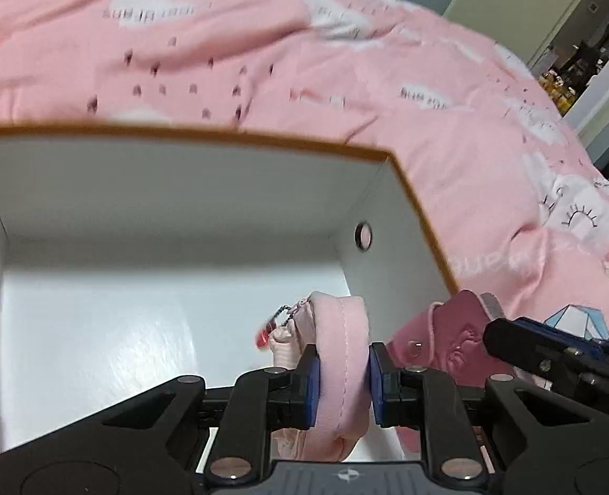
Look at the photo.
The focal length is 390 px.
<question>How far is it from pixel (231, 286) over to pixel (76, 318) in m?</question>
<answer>~0.126 meters.</answer>
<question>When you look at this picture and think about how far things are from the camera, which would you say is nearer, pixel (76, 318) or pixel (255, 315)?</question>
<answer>Pixel (76, 318).</answer>
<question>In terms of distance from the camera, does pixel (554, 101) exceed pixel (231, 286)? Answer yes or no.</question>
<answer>Yes.</answer>
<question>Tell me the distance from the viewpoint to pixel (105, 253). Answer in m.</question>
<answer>~0.281 meters.</answer>
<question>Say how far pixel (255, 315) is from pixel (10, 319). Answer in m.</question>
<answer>~0.193 meters.</answer>
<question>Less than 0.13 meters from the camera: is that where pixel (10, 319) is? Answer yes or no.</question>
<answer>No.</answer>
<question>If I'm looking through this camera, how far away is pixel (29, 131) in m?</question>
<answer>~0.183 meters.</answer>
